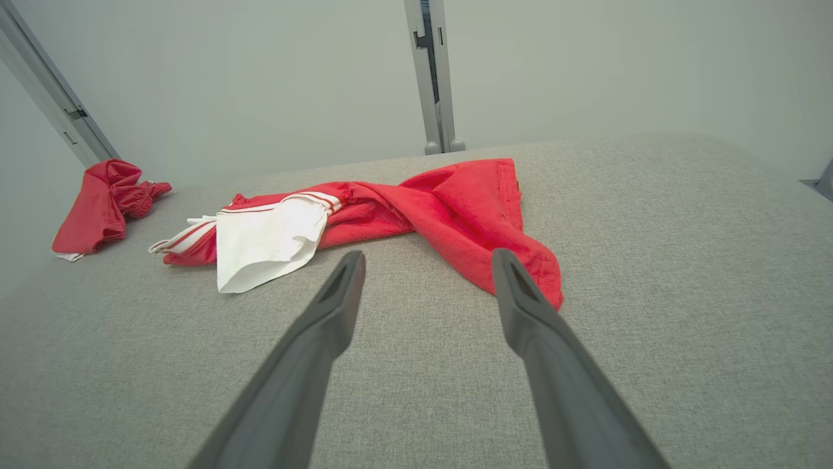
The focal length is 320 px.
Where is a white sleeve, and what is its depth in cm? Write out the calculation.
Pixel: (267, 238)
Edges: (217, 255), (322, 231)
Size in the image = √((322 - 217)² + (255 - 231)²) = 108 px
True size ≈ 11.5 cm
Depth = focal length · true size / size in the image = 320 · 11.5 / 108 = 34.1 cm
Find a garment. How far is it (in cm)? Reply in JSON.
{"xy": [111, 199], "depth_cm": 46.6}
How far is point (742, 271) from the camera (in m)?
0.26
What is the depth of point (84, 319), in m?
0.34
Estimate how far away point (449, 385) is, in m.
0.23
